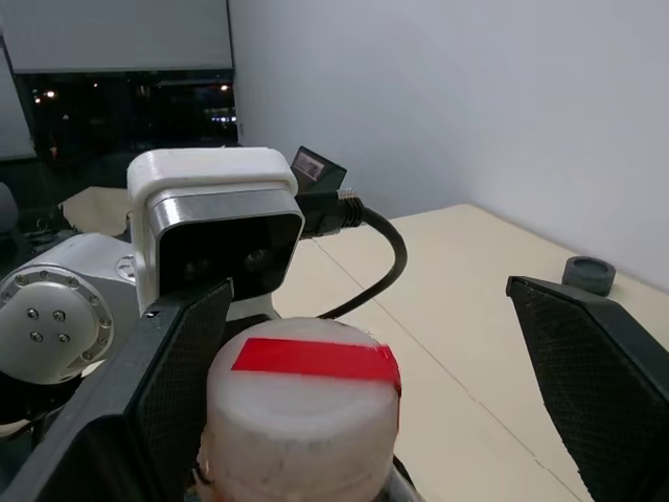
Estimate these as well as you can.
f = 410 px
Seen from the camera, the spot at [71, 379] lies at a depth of 8 inches.
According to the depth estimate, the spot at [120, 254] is 8 inches from the camera.
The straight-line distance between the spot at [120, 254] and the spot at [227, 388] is 6 inches.
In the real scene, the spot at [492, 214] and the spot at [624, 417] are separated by 32 inches, point to point.
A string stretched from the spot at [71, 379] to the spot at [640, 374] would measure 10 inches.
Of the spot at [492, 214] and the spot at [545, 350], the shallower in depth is the spot at [545, 350].
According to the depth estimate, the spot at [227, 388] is 3 inches from the camera.
